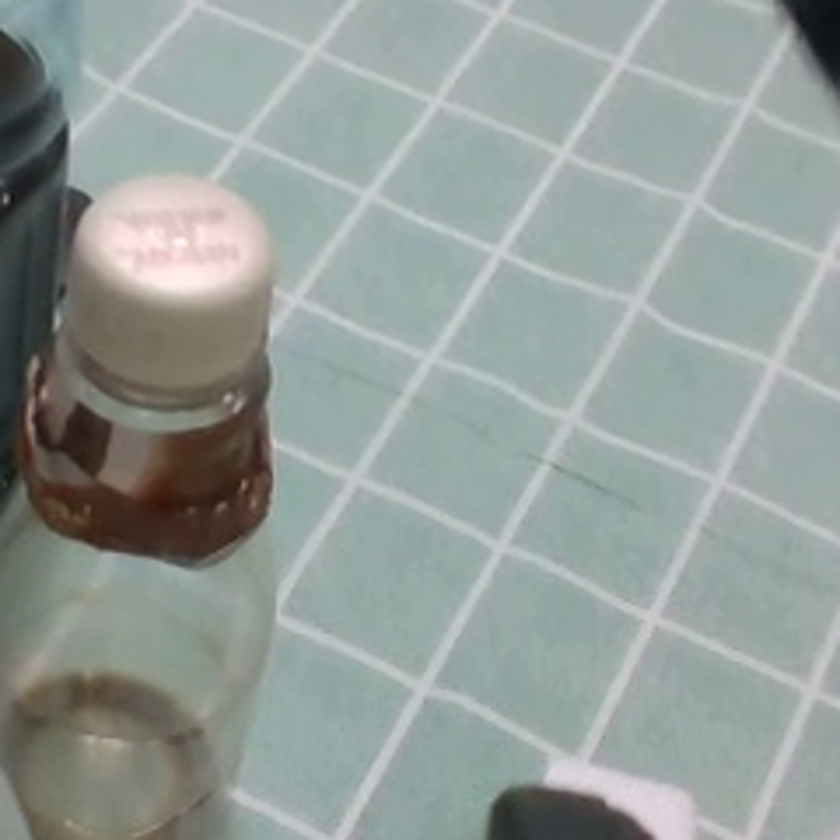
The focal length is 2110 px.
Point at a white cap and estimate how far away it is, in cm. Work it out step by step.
Position in the image: (166, 309)
Opposite edges: (168, 176), (168, 390)
Size in pixels = 390 - 176 = 214 px
True size ≈ 3.3 cm
Depth = focal length * true size / size in pixels = 2110 * 3.3 / 214 = 32.5 cm
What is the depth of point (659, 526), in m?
0.501
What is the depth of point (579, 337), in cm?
53.6
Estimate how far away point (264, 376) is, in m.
0.341
